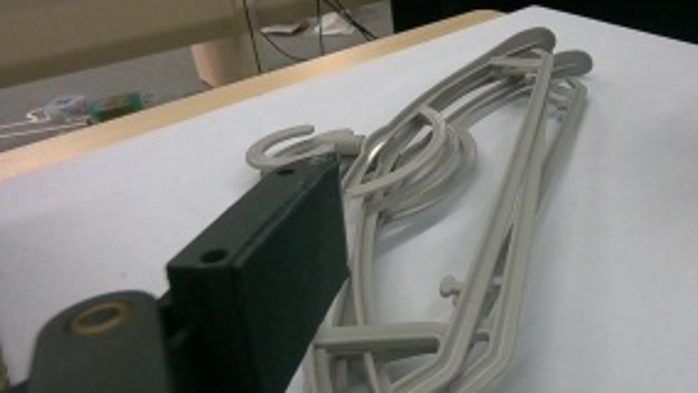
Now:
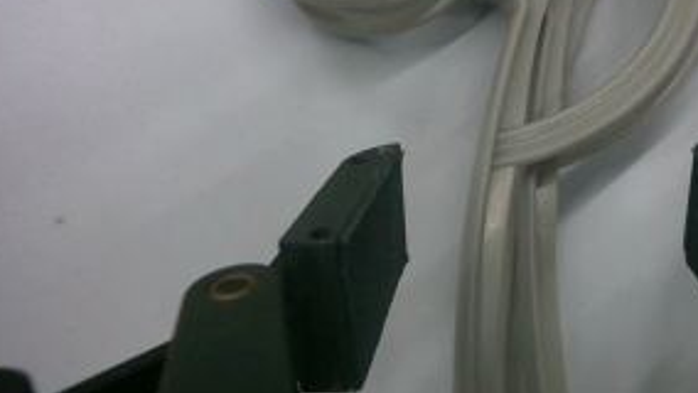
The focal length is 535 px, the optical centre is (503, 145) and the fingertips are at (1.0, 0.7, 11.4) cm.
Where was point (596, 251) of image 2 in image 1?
[407, 260]
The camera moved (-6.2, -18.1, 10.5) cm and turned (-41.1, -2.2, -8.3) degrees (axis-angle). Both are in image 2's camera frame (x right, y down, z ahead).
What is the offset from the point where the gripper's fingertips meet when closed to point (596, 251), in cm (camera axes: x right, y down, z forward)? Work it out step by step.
Match in image 1: (407, 260)
Lens distortion: small
With the camera's turn undone = (407, 260) rotated by (41.1, 2.2, 8.3) degrees = (432, -166)
Shift in y = -166 − 251 = -417 px
Pixels from centre = -166 − 145 = -311 px
Depth = (focal length × move down − pixels from centre × move ahead) / shift = (535 × (-18.1) − (-311) × 10.5) / (-417) = (-9683.5 − (-3265.5)) / (-417) = -6418 / (-417) = 15.4 cm
Right of the camera = (x − centre x) × depth / focal length = (596 − 503) × 15.4 / 535 = 2.7 cm
Down from the camera = (y − centre y) × depth / focal length = (251 − 145) × 15.4 / 535 = 3.1 cm
Offset = (right, down, depth) − fingertips = (2.7, 3.1, 15.4) − (1.0, 0.7, 11.4) = (1.7, 2.4, 4.0) cm
Between the fingers? no
